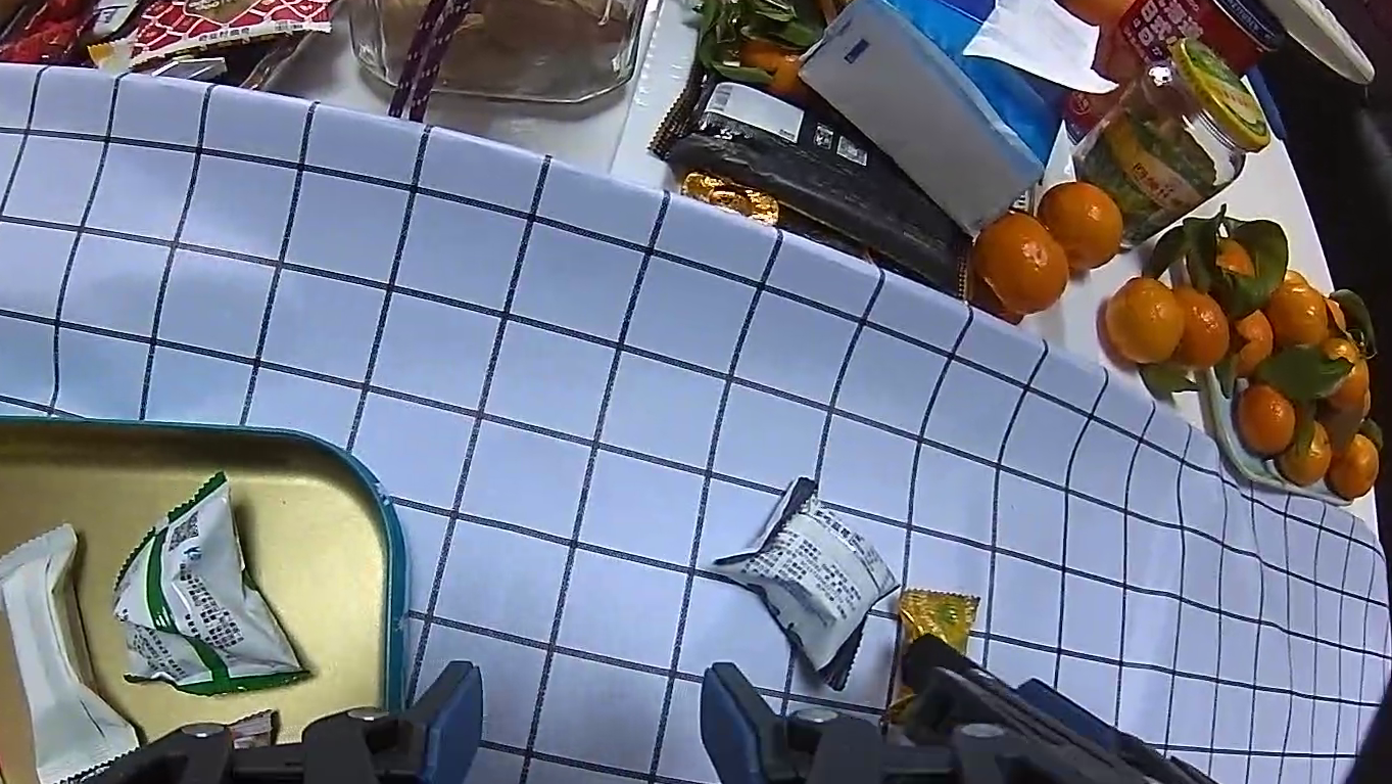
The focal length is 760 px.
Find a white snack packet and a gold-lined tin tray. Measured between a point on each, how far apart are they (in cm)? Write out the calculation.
White snack packet: at (810, 575), depth ~ 23.5 cm
Gold-lined tin tray: at (75, 459), depth ~ 22.8 cm
Difference across the image ~ 25.8 cm
Depth difference = 23.5 - 22.8 = 0.7 cm
Total distance = sqrt(difference across the image**2 + depth difference**2) = sqrt(25.8**2 + 0.7**2) = 25.8 cm
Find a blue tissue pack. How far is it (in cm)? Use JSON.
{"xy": [934, 72], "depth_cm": 23.2}
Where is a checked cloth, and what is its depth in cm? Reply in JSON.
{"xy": [483, 346], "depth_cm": 25.7}
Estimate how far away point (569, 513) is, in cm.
25.7
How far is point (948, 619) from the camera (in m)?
0.254
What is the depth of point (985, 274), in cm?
27.7
